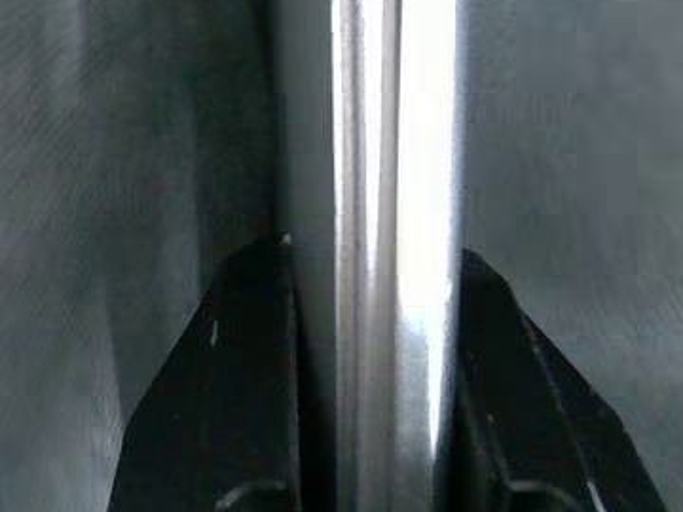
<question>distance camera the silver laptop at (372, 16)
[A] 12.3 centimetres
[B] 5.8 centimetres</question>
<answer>B</answer>
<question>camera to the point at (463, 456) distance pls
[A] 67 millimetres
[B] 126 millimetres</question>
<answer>A</answer>
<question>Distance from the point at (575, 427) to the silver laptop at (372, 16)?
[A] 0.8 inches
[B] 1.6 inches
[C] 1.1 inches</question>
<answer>B</answer>
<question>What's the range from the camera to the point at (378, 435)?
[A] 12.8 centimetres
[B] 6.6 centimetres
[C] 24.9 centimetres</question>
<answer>B</answer>
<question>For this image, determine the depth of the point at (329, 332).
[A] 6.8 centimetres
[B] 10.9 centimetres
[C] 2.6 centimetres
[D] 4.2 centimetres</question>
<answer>A</answer>
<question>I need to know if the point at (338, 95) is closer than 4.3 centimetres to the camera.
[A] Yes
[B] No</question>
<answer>B</answer>
